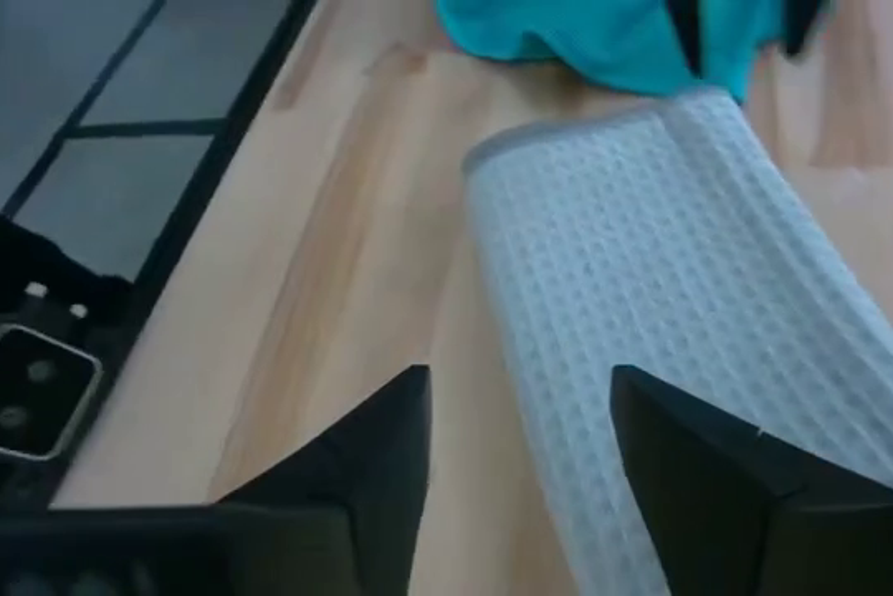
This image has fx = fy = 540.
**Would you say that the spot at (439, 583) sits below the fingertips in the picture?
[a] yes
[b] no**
a

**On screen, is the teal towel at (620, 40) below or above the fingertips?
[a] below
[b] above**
b

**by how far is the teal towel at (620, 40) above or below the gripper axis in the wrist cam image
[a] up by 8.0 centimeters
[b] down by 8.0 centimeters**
a

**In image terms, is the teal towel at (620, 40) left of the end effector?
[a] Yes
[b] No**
b

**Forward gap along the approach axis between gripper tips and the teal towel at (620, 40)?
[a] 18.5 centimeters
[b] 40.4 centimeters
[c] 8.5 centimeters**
a

